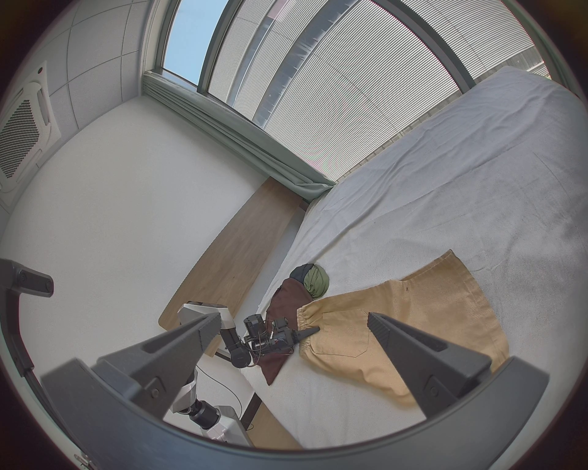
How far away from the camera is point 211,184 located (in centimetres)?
119.6

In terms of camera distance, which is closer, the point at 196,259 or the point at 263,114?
the point at 196,259

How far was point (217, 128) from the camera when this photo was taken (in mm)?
1197

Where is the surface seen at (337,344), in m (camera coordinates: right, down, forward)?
(0.112, 0.274, 0.344)

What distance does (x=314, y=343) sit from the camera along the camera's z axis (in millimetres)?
389

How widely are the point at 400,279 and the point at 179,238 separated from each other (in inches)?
47.67

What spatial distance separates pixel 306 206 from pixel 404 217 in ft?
3.864

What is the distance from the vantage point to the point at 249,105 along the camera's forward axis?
109.9cm

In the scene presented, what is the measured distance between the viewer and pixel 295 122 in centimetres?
109.1

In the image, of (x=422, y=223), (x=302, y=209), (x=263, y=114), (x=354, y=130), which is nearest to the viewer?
(x=422, y=223)

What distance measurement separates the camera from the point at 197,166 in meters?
1.175

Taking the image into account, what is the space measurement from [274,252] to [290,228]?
28.1 centimetres

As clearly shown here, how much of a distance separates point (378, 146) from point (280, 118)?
0.797 metres

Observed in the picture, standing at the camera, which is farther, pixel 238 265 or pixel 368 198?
pixel 238 265

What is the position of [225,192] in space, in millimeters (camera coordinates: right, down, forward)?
(-567, -361, 1236)

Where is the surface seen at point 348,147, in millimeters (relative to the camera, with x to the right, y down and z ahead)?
(431, -683, 1092)

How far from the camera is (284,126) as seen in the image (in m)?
1.144

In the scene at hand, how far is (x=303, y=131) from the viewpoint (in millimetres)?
1123

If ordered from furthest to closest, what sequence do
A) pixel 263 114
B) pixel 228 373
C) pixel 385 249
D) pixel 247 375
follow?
1. pixel 263 114
2. pixel 228 373
3. pixel 247 375
4. pixel 385 249

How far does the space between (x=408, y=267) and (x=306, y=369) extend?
407 mm

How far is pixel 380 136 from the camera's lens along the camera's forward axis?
94.2 centimetres

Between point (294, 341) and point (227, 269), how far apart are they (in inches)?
29.59
